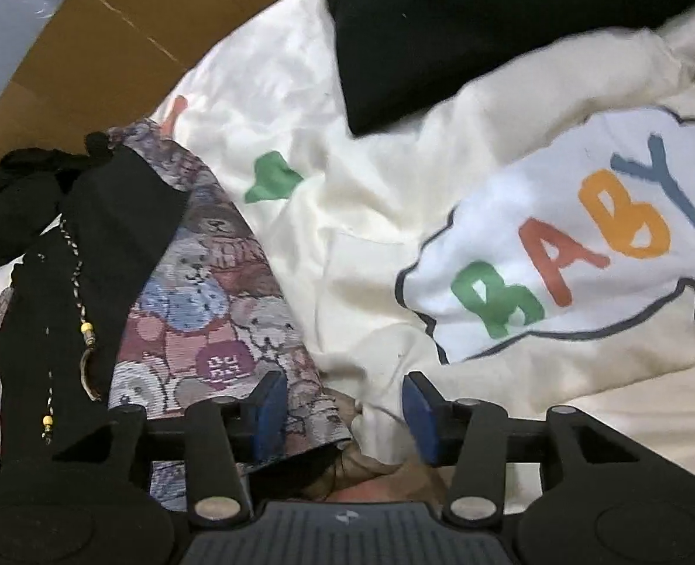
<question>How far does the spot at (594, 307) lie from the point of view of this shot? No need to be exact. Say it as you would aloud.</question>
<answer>fifteen centimetres</answer>
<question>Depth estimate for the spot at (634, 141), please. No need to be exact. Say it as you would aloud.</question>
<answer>sixteen centimetres</answer>
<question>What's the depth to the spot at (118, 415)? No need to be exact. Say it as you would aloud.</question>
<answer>eight centimetres</answer>
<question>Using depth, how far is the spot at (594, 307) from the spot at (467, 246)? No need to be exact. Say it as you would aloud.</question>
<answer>six centimetres</answer>
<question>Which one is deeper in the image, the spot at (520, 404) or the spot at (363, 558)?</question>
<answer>the spot at (520, 404)</answer>
